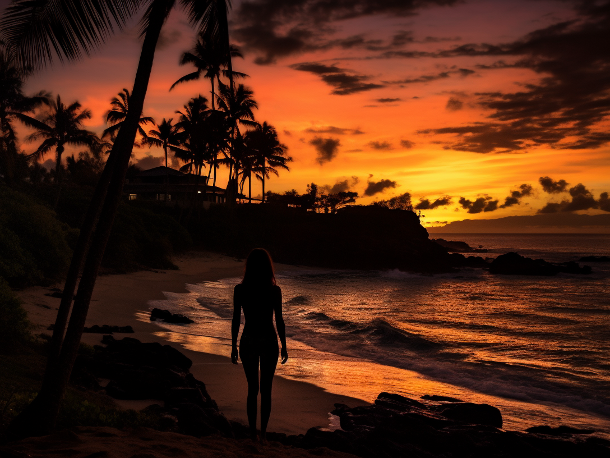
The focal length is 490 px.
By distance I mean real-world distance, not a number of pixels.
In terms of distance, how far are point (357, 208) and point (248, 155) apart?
14513 millimetres

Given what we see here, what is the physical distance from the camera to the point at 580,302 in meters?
26.2

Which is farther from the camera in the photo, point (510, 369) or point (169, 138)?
point (169, 138)

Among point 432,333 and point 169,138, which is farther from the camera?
point 169,138

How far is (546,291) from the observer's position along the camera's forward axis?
32.8m

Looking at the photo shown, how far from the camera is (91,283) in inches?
201

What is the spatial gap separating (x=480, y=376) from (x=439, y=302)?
15652mm

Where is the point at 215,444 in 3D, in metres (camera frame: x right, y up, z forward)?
(-0.94, -2.25, 5.08)

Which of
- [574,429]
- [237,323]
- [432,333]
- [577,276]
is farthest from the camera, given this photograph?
[577,276]

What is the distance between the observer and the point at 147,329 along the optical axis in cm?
1330

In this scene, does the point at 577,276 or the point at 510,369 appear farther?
the point at 577,276

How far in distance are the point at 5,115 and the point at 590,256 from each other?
72380mm

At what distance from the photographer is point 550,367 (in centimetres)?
1233

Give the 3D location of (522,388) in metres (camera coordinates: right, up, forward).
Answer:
(4.64, -3.41, 10.48)

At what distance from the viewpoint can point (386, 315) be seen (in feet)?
69.1

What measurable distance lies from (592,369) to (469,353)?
294cm

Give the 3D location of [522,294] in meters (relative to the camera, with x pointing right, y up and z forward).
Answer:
(13.63, -4.13, 30.76)

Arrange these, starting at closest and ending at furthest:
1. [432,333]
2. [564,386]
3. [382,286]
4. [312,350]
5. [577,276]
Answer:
[564,386] → [312,350] → [432,333] → [382,286] → [577,276]

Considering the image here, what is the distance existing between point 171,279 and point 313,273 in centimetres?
1758

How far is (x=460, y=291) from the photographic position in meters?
32.8

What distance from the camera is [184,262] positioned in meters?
37.0

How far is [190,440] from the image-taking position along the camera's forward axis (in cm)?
514

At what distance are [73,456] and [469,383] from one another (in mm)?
8900
